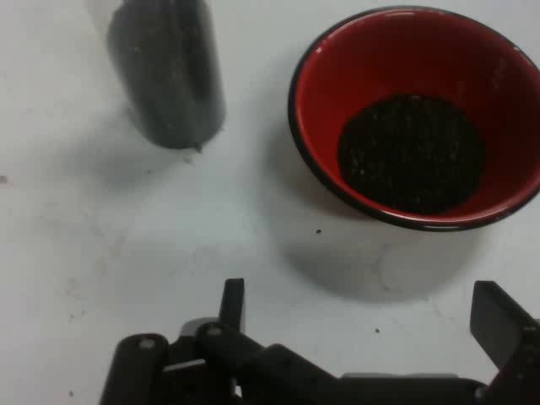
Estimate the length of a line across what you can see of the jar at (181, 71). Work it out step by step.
Real span ≈ 5.8 cm
Edge pixels: (122, 82), (218, 65)
Apparent span = √((218 - 122)² + (82 - 65)²) = 97 px
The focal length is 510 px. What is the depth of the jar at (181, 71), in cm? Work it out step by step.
Depth = focal length × real span / apparent span = 510 × 5.8 / 97 = 30.5 cm
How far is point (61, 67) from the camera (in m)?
0.385
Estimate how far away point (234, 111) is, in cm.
36.9
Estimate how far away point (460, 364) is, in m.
0.296
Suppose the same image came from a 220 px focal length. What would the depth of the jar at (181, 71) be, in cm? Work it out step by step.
Depth = focal length × real span / apparent span = 220 × 5.8 / 97 = 13.2 cm
